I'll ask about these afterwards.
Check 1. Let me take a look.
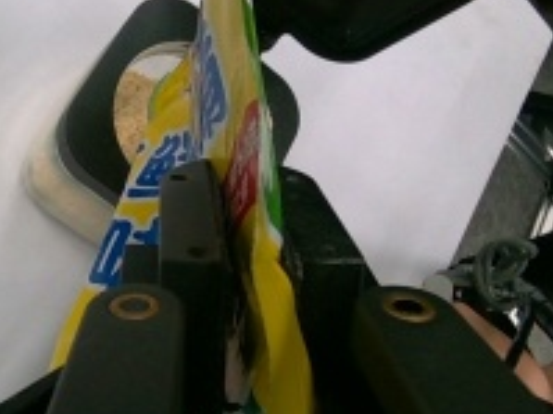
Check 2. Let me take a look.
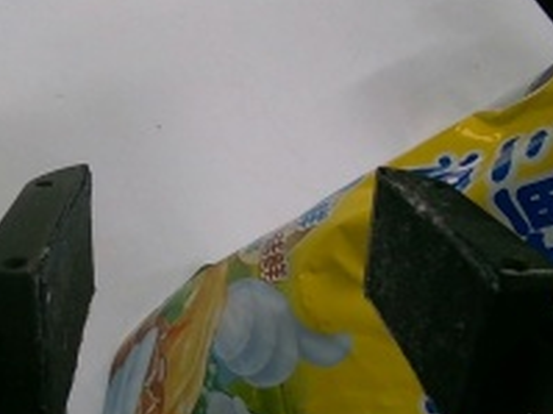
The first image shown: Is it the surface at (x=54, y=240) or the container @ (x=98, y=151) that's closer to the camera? The container @ (x=98, y=151).
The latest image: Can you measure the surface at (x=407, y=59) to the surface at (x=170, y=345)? 303 millimetres.
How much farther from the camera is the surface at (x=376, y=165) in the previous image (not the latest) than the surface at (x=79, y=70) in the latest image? 108 millimetres.
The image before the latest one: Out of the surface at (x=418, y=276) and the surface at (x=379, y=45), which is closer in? The surface at (x=379, y=45).
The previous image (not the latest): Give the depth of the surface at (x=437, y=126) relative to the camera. 385 millimetres.
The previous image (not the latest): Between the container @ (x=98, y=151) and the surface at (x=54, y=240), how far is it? 83 millimetres.
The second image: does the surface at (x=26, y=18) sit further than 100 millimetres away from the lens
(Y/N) Y.
